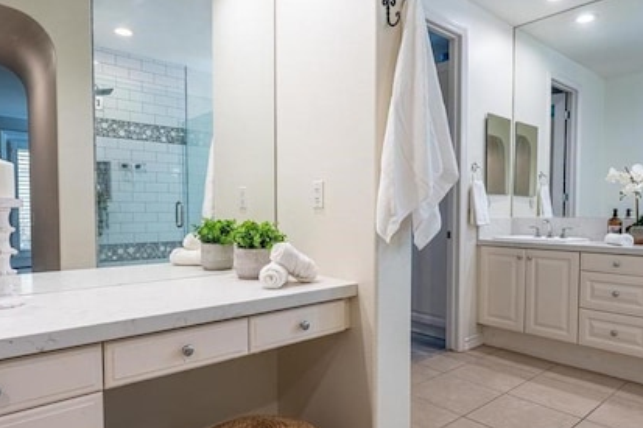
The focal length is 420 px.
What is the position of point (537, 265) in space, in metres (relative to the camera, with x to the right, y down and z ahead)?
(1.59, 0.38, 2.96)

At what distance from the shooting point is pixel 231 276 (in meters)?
1.86

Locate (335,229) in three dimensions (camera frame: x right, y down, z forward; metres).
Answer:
(0.07, 0.07, 1.75)

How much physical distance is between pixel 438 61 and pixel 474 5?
63cm

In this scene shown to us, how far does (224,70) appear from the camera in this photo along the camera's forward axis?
2.16 meters

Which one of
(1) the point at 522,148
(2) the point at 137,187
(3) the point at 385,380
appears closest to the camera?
(3) the point at 385,380

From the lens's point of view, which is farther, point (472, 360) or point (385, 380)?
point (472, 360)

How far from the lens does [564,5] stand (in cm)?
316

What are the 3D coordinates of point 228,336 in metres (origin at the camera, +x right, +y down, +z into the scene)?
(-0.29, 0.39, 1.34)

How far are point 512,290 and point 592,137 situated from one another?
138 centimetres

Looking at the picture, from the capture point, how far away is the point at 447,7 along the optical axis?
3049mm

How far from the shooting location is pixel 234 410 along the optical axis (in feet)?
6.32

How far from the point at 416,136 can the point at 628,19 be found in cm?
257

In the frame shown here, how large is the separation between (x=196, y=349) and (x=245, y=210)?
984 millimetres

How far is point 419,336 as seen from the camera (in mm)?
3652

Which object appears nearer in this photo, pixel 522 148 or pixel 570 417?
pixel 570 417

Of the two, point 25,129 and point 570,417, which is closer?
point 25,129

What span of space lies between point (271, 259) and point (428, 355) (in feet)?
6.72

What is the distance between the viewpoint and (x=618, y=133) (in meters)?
3.04

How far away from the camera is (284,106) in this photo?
2.03 metres

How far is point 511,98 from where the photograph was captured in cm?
354

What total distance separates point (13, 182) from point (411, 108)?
130cm

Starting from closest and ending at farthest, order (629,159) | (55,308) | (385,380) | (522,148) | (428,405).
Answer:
1. (55,308)
2. (385,380)
3. (428,405)
4. (629,159)
5. (522,148)
